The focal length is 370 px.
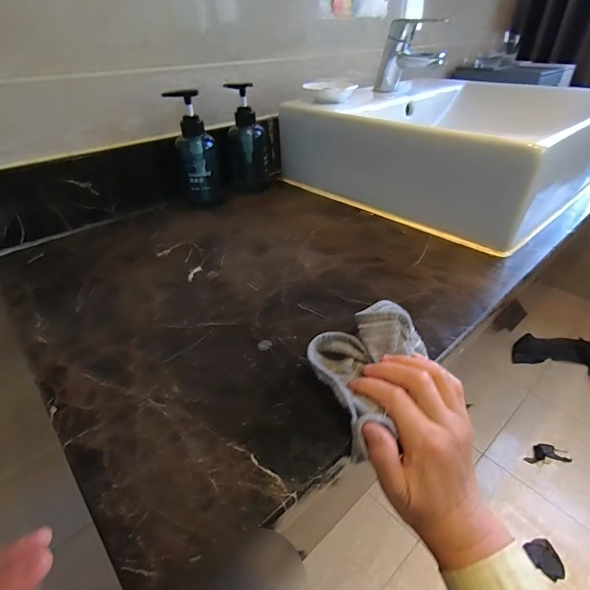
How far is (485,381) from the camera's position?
105.6 cm

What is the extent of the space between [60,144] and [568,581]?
3.750 ft

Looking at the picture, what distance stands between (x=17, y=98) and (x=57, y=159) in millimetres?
72

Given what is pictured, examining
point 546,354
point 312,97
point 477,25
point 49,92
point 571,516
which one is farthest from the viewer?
point 546,354

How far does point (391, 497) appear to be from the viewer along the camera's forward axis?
250 mm

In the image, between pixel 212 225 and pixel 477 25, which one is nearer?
pixel 212 225

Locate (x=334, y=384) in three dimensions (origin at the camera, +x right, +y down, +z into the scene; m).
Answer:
(0.029, 0.065, 0.267)

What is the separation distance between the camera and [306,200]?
1.944 ft

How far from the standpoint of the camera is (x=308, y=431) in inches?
10.33

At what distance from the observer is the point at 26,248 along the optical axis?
480mm

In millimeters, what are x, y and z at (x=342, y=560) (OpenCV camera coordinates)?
(95, 536, 741)

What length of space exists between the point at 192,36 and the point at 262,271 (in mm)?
366

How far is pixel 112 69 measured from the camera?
0.48m

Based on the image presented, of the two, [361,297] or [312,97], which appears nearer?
[361,297]

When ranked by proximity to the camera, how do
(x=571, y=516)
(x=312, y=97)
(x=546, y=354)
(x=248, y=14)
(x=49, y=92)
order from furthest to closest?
(x=546, y=354), (x=571, y=516), (x=312, y=97), (x=248, y=14), (x=49, y=92)

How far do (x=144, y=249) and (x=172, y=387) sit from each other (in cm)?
24.6

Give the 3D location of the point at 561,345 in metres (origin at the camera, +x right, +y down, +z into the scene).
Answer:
(0.832, 0.158, 1.147)

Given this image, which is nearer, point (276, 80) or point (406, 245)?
point (406, 245)

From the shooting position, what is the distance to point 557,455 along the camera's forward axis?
35.08 inches

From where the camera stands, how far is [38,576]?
0.17m

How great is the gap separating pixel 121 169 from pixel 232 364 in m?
0.38

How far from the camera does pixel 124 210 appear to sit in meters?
0.55

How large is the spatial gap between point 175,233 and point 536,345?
115.2 cm
